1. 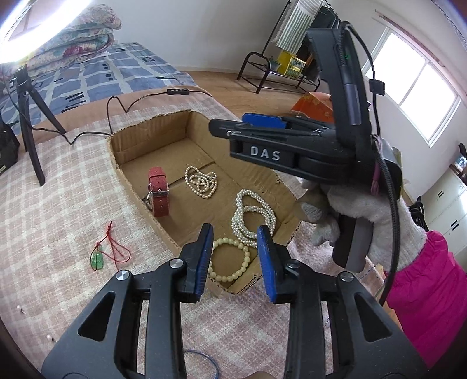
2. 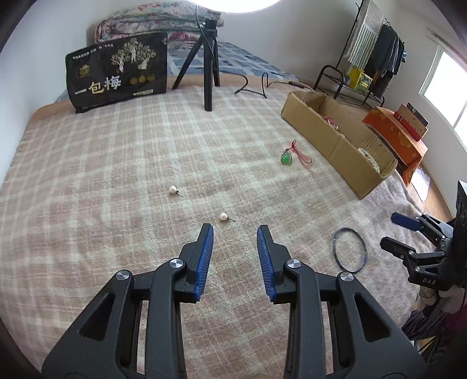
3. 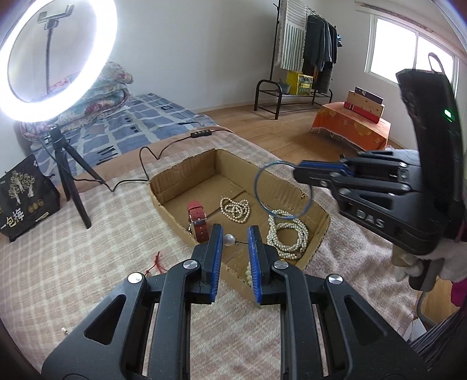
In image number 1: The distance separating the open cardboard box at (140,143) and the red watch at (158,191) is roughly 12 centimetres.
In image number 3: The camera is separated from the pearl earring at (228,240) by 14 centimetres.
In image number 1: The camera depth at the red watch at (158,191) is 18 centimetres.
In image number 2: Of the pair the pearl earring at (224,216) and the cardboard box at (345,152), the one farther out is the cardboard box.
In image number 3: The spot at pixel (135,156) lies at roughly 44 centimetres from the camera.
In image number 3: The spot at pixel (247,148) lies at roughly 49 centimetres from the camera.
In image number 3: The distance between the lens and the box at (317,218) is 26 centimetres.
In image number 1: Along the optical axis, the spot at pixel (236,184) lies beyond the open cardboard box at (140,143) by 5 centimetres.
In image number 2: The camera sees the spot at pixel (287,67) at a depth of 162 centimetres.
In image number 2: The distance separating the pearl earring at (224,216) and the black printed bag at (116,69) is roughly 36 centimetres.
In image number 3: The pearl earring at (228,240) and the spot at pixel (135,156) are 42 centimetres apart.
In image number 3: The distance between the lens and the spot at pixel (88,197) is 30 centimetres.
